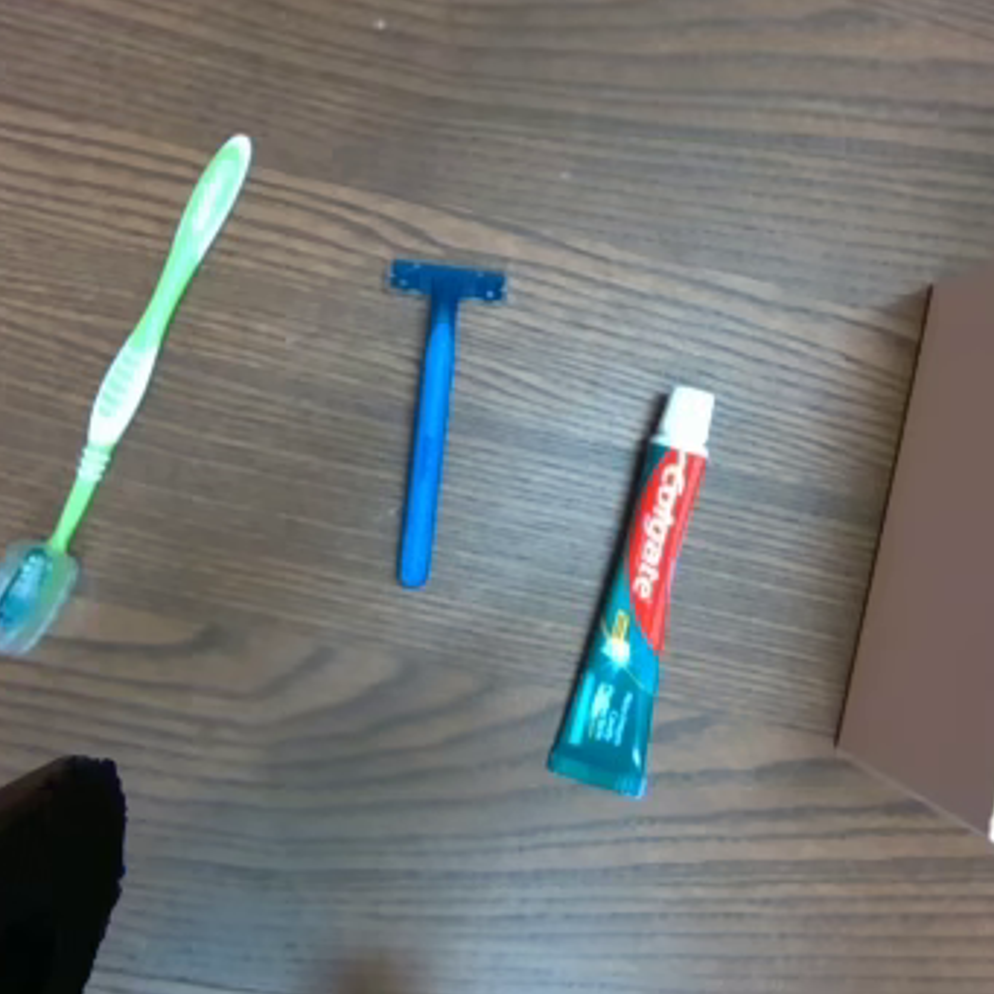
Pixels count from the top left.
### Tool tip moves 30 centimeters along its heading. Still short of the green toothbrush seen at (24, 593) afterwards? Reply YES or NO.
NO.

### How far left or right of the fingertips is the green toothbrush? Use a full sentence.
With respect to the gripper tips, the lateral displacement of the green toothbrush is 17.2 centimeters to the left.

